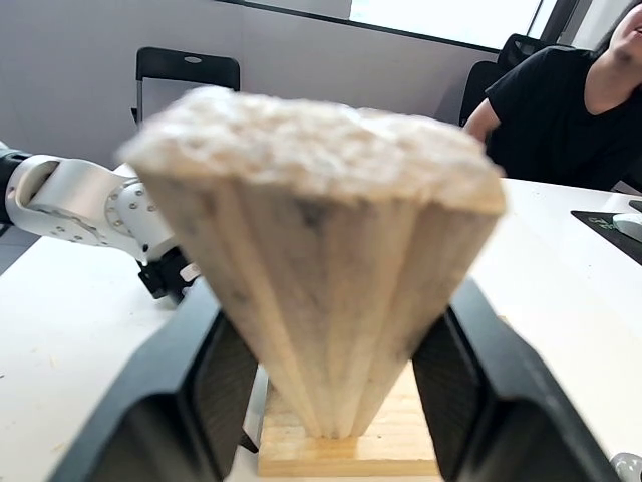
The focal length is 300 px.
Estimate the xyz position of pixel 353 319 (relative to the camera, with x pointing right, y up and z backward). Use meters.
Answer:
(0.005, -0.013, -0.060)

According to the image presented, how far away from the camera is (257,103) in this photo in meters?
0.05

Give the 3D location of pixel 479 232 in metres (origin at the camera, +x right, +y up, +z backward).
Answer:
(0.026, 0.004, -0.051)

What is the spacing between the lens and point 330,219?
4.6cm

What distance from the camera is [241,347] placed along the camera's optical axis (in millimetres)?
69

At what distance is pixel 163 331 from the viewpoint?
0.06m

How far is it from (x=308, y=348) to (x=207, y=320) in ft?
0.07

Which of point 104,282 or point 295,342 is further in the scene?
point 104,282

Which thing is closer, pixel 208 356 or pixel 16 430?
pixel 208 356

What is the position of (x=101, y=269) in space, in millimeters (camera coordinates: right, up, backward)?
(-216, -14, -294)

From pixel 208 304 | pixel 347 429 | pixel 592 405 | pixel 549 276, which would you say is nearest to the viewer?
pixel 208 304

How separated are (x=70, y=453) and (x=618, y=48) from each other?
1185mm

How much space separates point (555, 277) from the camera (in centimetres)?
35.2

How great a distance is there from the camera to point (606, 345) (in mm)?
279

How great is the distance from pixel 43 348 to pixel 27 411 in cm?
5.0

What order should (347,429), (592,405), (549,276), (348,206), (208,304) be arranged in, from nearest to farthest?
(348,206)
(208,304)
(347,429)
(592,405)
(549,276)

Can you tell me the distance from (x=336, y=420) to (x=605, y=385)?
26.6cm

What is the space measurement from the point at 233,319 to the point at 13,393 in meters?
0.25

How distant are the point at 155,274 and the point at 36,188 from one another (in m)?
0.11

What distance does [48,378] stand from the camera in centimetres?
21.3

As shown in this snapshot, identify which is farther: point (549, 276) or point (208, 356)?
point (549, 276)

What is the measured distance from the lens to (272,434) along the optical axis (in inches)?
5.76

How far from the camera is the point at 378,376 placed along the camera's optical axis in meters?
0.08
